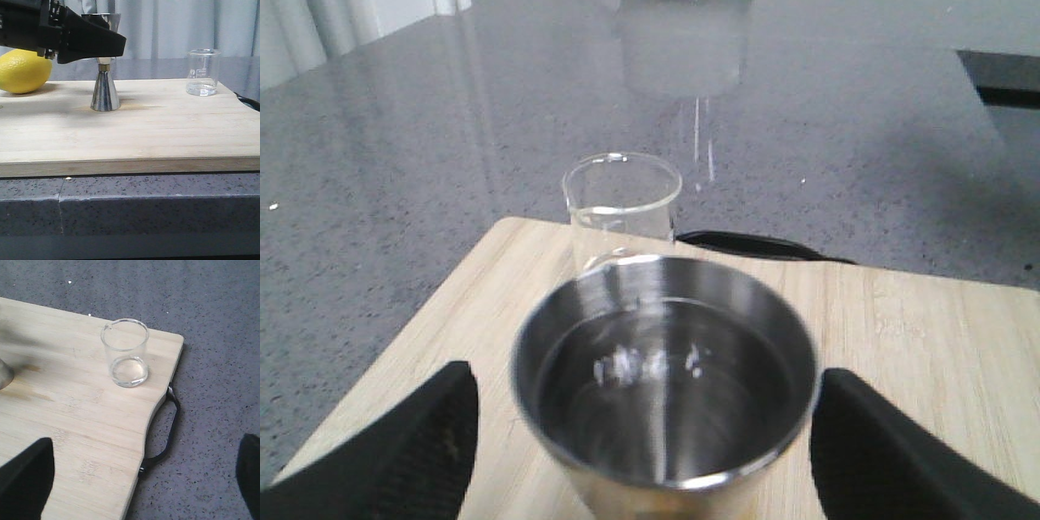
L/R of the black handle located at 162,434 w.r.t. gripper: right
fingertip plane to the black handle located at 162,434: 16 centimetres
